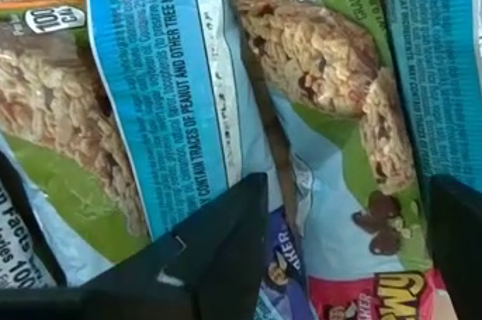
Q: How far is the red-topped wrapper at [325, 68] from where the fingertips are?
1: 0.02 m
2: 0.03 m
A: 2
